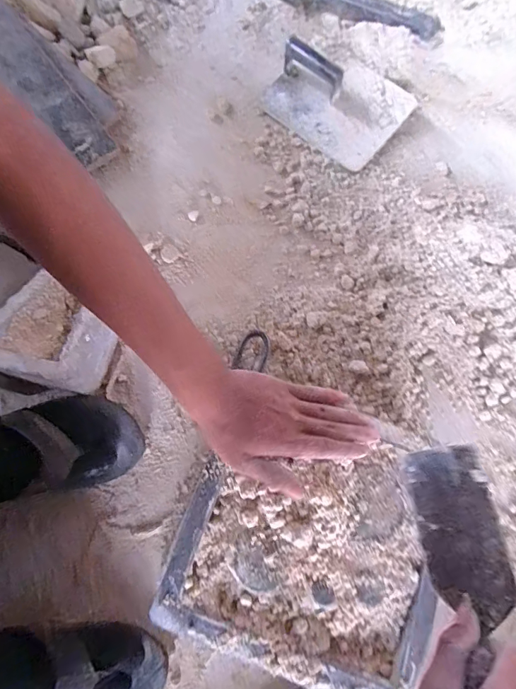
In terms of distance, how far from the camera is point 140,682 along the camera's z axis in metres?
0.434

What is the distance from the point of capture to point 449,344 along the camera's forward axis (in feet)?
1.790

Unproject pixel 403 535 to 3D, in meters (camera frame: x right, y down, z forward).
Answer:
(0.138, 0.181, 0.383)

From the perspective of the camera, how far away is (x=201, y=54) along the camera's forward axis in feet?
2.245

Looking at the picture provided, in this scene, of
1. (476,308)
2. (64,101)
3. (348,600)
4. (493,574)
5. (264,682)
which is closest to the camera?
(493,574)

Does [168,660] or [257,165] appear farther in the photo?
[257,165]

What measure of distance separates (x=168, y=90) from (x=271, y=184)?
0.243 meters

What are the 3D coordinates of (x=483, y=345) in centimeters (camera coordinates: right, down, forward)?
(30.1, 0.1, 53.9)

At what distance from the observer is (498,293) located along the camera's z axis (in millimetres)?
535

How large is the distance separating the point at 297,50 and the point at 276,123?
9.8 cm

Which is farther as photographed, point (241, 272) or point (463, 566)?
point (241, 272)

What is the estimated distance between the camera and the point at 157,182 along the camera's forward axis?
1.999 feet

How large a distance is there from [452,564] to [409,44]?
706 millimetres

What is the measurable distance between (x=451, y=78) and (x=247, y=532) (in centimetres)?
73.2

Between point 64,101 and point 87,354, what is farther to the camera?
point 64,101

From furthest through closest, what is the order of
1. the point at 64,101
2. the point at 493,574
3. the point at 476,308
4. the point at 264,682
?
the point at 64,101 → the point at 476,308 → the point at 264,682 → the point at 493,574

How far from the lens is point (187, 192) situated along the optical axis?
0.606 meters

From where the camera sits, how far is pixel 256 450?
0.362 meters

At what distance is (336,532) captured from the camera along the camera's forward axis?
14.60 inches

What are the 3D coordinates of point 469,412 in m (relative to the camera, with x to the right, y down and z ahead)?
(0.281, 0.091, 0.535)

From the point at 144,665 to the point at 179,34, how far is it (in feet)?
3.000

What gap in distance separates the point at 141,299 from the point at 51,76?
1.715ft

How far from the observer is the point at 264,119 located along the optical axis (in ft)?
2.104
